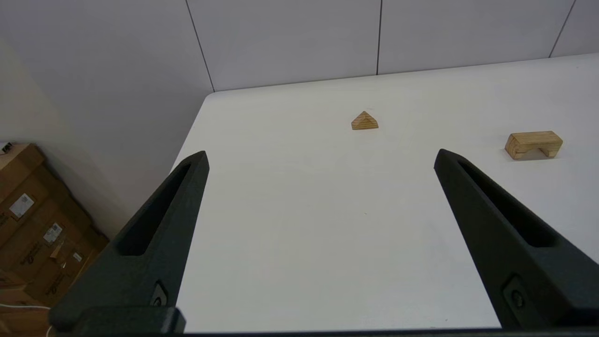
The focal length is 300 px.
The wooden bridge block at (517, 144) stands 3.7 cm high.
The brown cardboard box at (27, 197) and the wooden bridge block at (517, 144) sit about 120.3 cm from each other.
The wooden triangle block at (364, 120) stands 1.6 cm high.
